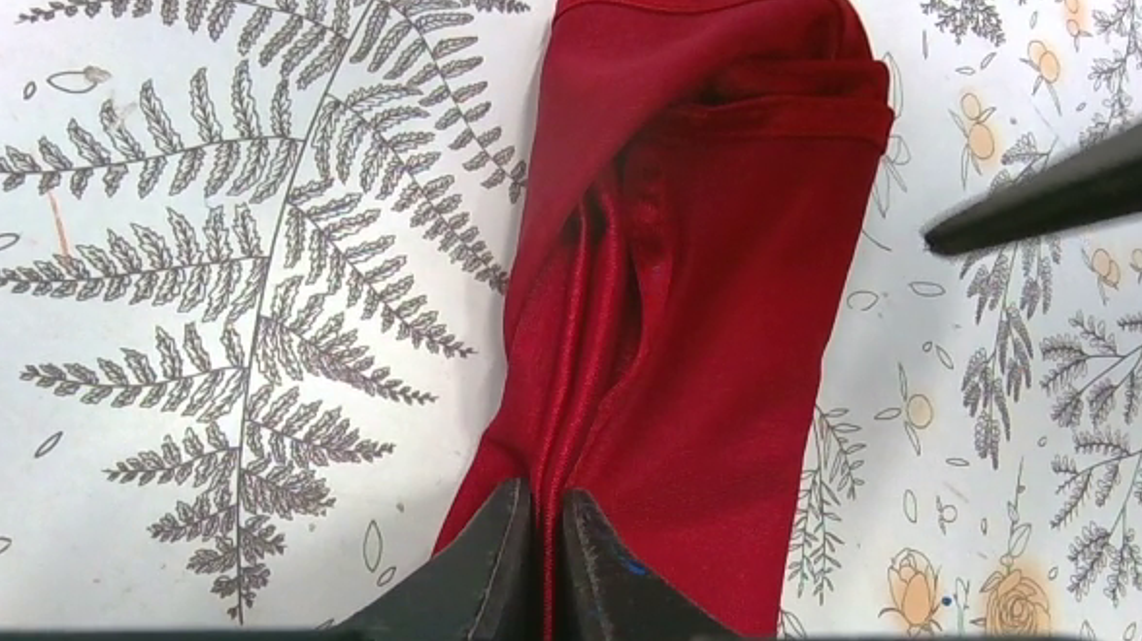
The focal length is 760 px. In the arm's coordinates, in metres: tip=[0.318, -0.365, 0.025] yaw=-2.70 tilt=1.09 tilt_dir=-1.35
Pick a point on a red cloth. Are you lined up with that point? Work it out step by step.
Red cloth: pixel (715, 121)
Where the gripper would land if lowered straight down: (545, 503)
Offset right in the picture: about 0.037 m
Offset up in the picture: about 0.085 m
Picture right, in the arm's axes = (cos(yaw), sin(yaw)) = (cos(-2.70), sin(-2.70)) = (-0.904, -0.427)
Picture up, in the arm's axes = (-sin(yaw), cos(yaw)) = (0.427, -0.904)
Move = offset right * picture right + offset up * picture up = 0.037 * (-0.904, -0.427) + 0.085 * (0.427, -0.904) = (0.003, -0.093) m
Goal = tip + move = (0.318, -0.365) + (0.003, -0.093) = (0.321, -0.458) m
Distance to move = sqrt(0.003^2 + (-0.093)^2) = 0.093 m
Lined up (within 0.02 m)? 0.093 >= 0.02, so no
